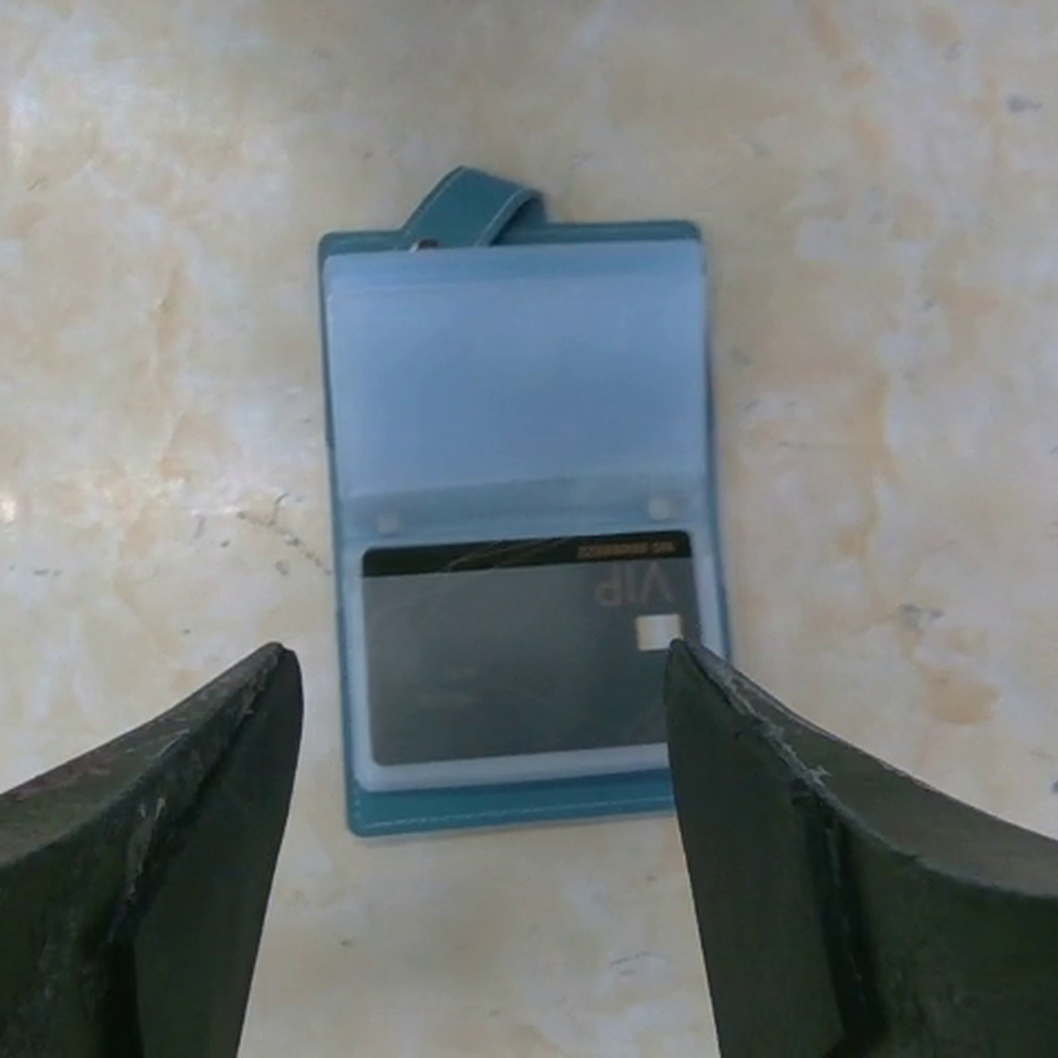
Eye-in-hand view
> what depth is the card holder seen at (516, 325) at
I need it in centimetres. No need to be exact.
The depth is 24 cm.
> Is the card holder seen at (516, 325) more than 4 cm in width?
Yes.
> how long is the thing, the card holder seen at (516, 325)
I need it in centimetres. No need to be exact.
I'd put the card holder seen at (516, 325) at 17 cm.
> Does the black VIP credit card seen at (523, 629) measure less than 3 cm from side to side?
No.
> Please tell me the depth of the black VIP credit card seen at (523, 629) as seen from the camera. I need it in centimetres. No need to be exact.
About 24 cm from the camera.
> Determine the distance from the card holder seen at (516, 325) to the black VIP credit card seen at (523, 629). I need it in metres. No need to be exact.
About 0.08 m, straight-line.
